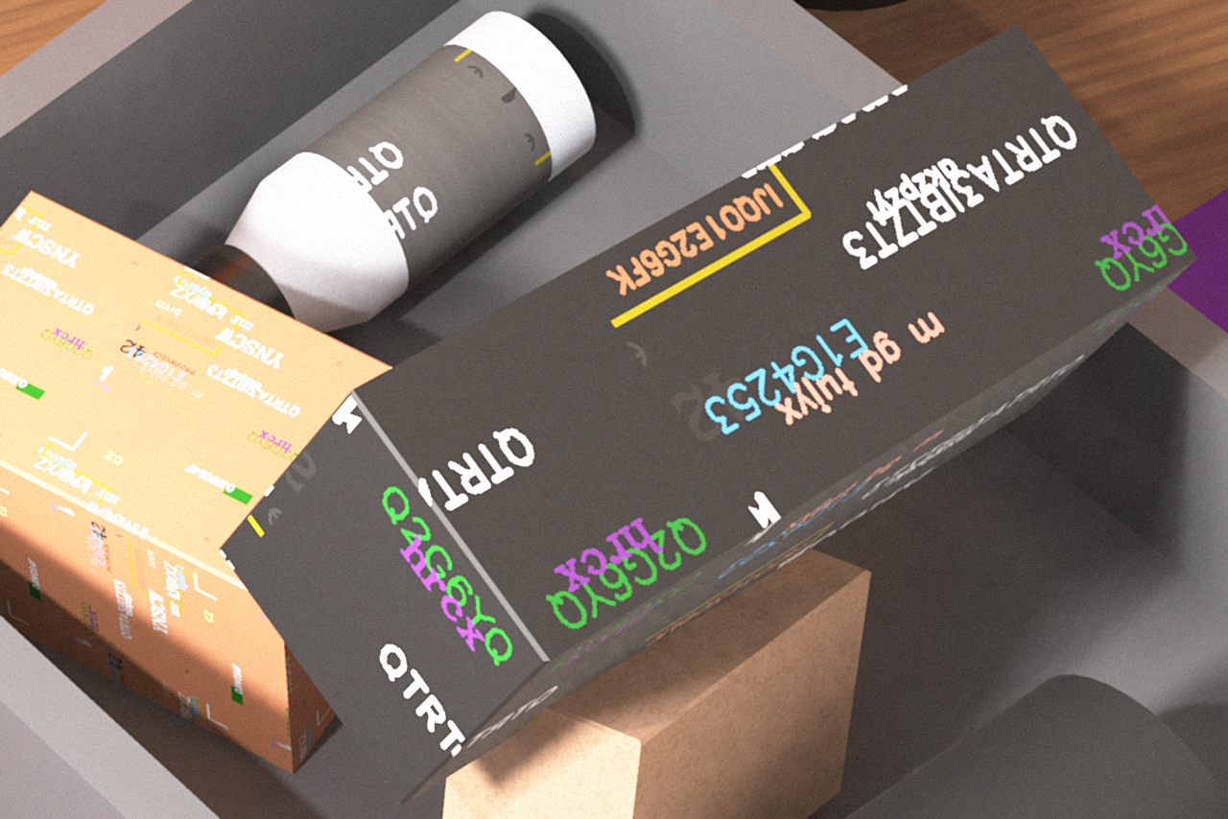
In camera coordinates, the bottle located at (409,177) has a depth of 1.091m.
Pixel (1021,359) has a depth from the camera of 0.960m.
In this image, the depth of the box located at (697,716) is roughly 0.951m.
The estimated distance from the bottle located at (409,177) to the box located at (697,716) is 0.195m.
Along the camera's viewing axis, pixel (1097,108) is 1.163m out.
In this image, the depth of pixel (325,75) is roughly 1.147m.
